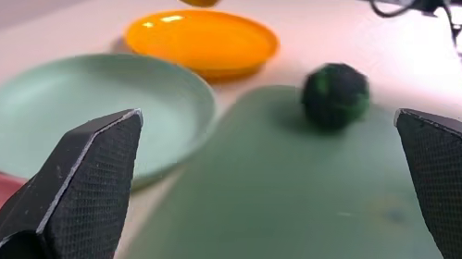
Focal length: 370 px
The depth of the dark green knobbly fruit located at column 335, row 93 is 31.5 cm.
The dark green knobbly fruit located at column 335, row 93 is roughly 5.8 cm across.
